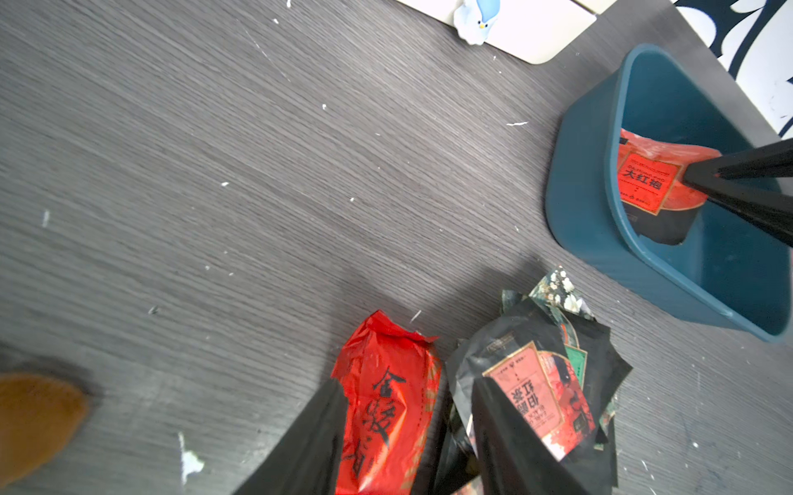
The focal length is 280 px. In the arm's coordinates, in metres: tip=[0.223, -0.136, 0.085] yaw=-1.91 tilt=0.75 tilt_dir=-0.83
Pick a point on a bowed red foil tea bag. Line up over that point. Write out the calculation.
Bowed red foil tea bag: at (387, 386)
Spot straight below the gripper: (367, 367)
Offset right in the image ≈ 0.010 m
Offset up in the image ≈ -0.008 m
Image right, in the arm's axes = (cos(yaw), sin(yaw)) = (cos(-1.91), sin(-1.91)) = (-0.333, -0.943)
Image up, in the arm's axes = (-sin(yaw), cos(yaw)) = (0.943, -0.333)
Move = offset right × image right + offset up × image up = 0.010 × (-0.333, -0.943) + (-0.008) × (0.943, -0.333) = (-0.011, -0.007) m
Goal = tip + move = (0.223, -0.136) + (-0.011, -0.007) = (0.212, -0.143) m
Length of the move = √((-0.011)² + (-0.007)²) = 0.013 m
Lined up to begin with (within 0.02 m)? 0.013 < 0.02, so yes
